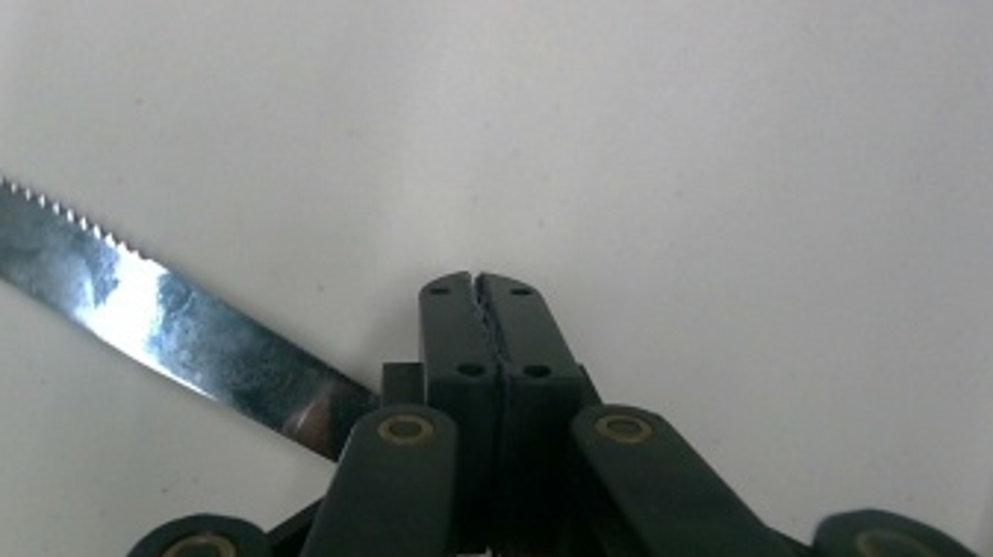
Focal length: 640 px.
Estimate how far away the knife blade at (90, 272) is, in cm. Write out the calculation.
Physical size ≈ 1.5 cm
Edge pixels: (65, 314), (112, 236)
Apparent size = √((112 − 65)² + (314 − 236)²) = 91 px
Distance from the camera = focal length × physical size / apparent size = 640 × 1.5 / 91 = 10.5 cm
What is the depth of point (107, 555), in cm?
10.7
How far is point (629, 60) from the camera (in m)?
0.110
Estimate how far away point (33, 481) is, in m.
0.106
